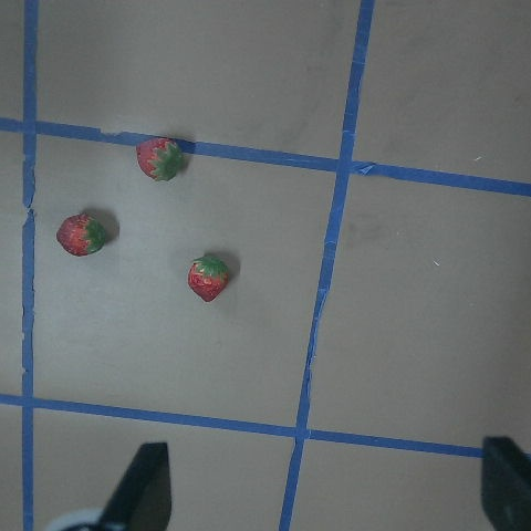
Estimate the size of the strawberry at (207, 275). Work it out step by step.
Real size ≈ 3.2 cm
Endpoints: (193, 290), (222, 261)
Size in the image = sqrt((222 - 193)^2 + (290 - 261)^2) = 41 px
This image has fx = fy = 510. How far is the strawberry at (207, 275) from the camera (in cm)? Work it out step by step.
Distance = focal length * real size / size in the image = 510 * 3.2 / 41 = 39.8 cm
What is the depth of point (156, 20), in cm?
37.2
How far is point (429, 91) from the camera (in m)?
0.384
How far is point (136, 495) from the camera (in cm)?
11.7
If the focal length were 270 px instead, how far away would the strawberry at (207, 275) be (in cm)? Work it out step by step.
Distance = focal length * real size / size in the image = 270 * 3.2 / 41 = 21.1 cm
